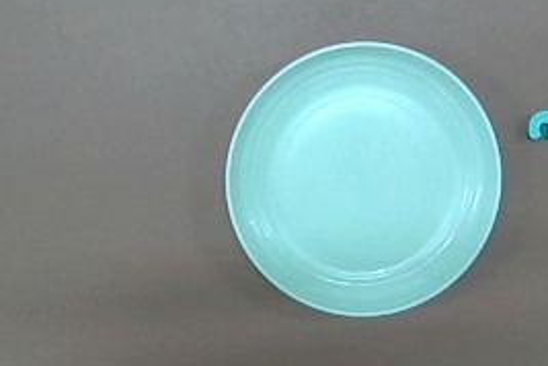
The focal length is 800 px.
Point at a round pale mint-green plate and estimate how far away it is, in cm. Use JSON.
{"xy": [366, 155], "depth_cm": 58.9}
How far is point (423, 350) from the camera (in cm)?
61.0
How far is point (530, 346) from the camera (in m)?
0.611
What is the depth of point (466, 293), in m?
0.606
